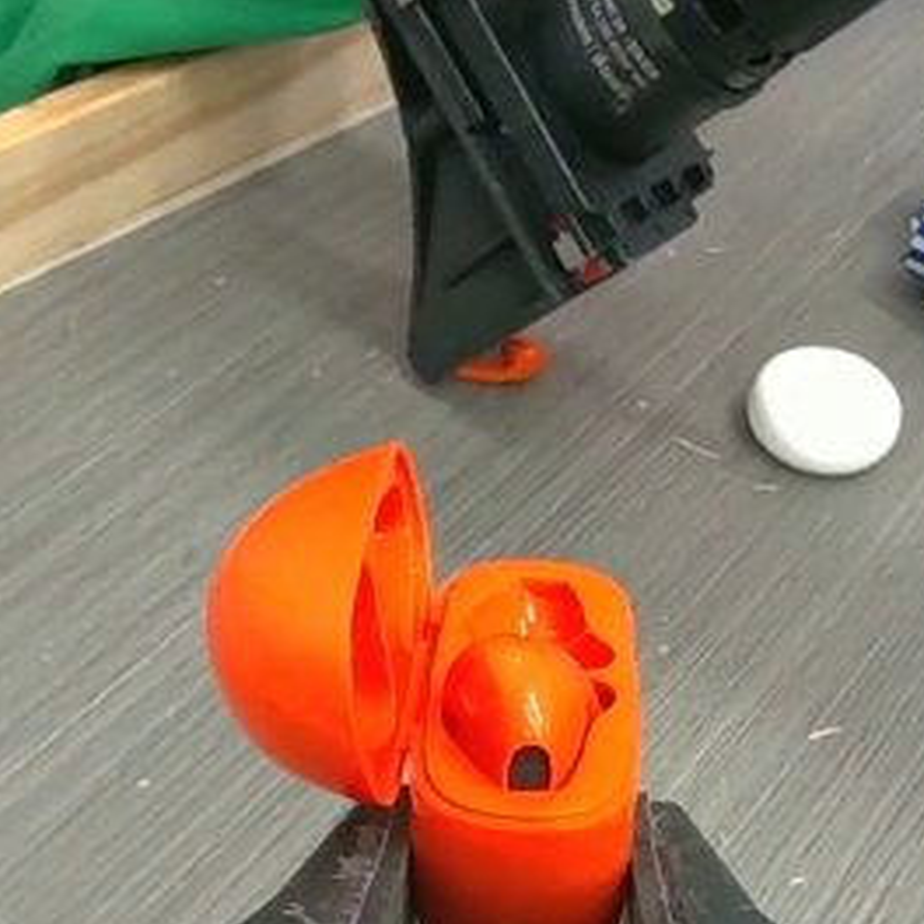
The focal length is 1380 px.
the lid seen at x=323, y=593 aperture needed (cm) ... 2.0
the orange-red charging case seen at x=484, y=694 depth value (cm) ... 12.0
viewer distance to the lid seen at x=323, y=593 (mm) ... 114
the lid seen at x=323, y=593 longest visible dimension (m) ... 0.030
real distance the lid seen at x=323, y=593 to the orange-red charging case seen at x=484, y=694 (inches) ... 0.7
